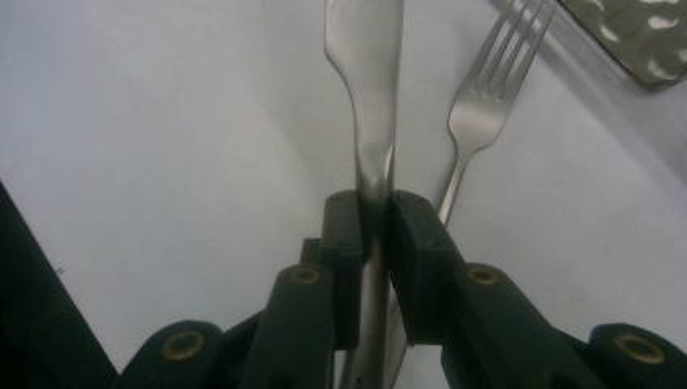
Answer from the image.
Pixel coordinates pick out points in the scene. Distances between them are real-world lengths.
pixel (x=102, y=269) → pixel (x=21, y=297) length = 0.04 metres
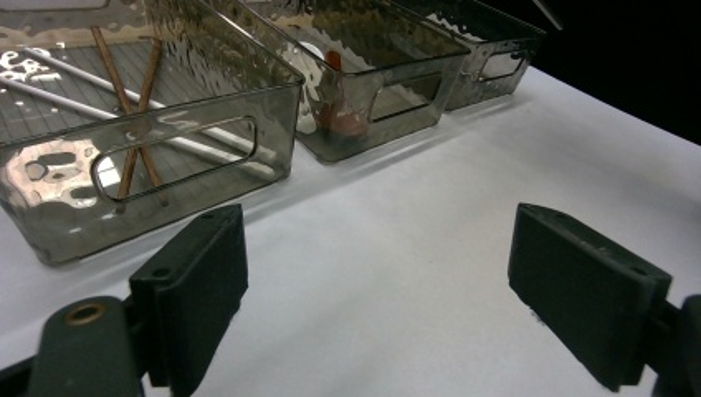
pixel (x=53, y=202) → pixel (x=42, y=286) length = 0.05 metres
